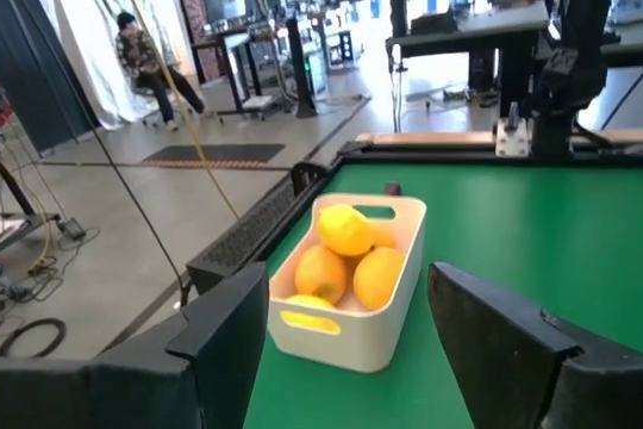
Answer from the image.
- What should the robot do to move the orange fruit near (x=322, y=268) to where the yellow lemon near (x=345, y=231) is? Give the distances along the camera's left/right, up/down and forward/back. Report lengths in inches. Positive means right and down and forward.
= (1.0, -1.5, -0.1)
- Would the gripper, opening to 4.6 in, be too small for the yellow lemon? Write 1 for yes and 0 for no.
= 0
